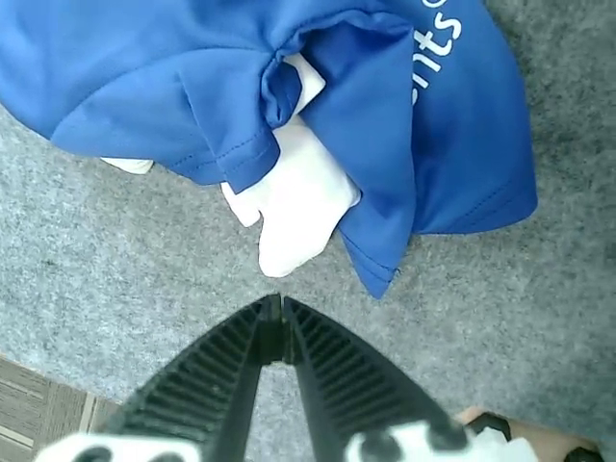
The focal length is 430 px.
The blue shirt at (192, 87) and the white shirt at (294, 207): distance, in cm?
7.5

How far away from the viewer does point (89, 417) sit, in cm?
113.2

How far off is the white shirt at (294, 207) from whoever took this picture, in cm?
20.6

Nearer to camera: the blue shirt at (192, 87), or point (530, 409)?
blue shirt at (192, 87)

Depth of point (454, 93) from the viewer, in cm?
19.3

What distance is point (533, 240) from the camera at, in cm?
22.8

